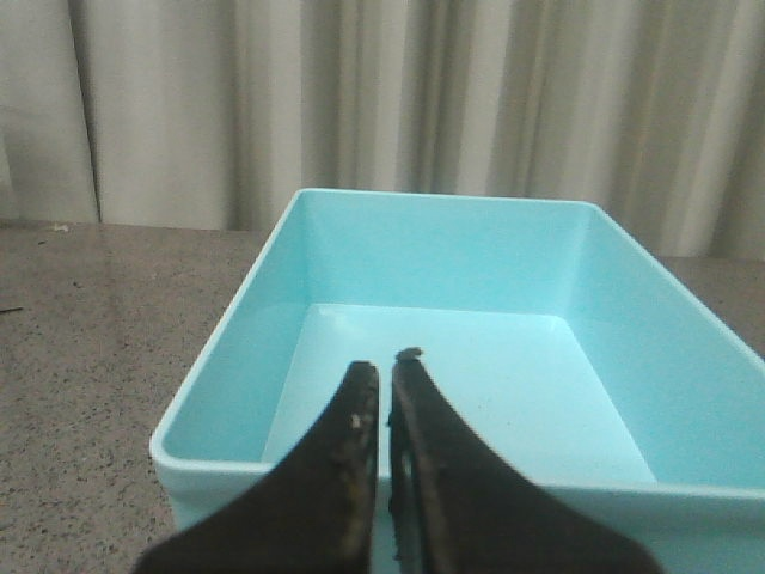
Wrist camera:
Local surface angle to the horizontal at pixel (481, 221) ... 88 deg
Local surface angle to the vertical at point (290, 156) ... 1 deg
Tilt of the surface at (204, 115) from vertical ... 0 deg
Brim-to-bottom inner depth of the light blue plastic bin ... 9.7 centimeters
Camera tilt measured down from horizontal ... 25 deg
